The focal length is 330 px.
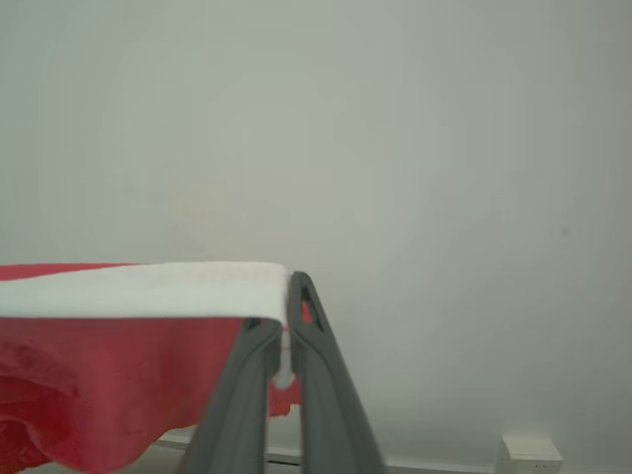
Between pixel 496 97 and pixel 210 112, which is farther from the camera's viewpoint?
pixel 210 112

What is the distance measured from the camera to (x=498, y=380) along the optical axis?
0.484 metres

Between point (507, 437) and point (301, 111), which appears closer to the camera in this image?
point (301, 111)

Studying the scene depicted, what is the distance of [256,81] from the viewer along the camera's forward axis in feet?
1.334

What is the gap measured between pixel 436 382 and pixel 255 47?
21.05 inches

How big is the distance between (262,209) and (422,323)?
28.4 centimetres

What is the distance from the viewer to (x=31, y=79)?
44.5cm

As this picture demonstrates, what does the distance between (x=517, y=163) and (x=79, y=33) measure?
1.907 ft

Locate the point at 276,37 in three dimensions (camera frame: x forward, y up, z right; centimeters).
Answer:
(39.0, 23.4, -4.8)

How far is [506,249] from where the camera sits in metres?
0.424

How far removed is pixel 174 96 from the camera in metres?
0.426

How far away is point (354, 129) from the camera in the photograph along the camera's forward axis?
40.7 cm

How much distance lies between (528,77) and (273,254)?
0.364m

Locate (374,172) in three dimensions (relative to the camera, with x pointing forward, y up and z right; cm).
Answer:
(41.9, 8.1, 7.2)

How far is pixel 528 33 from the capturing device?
0.357 metres

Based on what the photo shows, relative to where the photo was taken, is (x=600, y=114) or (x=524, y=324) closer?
(x=600, y=114)

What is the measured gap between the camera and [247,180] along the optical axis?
1.456ft

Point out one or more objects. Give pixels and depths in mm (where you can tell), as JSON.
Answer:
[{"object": "small white box", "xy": [528, 455], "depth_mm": 516}, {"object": "garment", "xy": [67, 368]}]
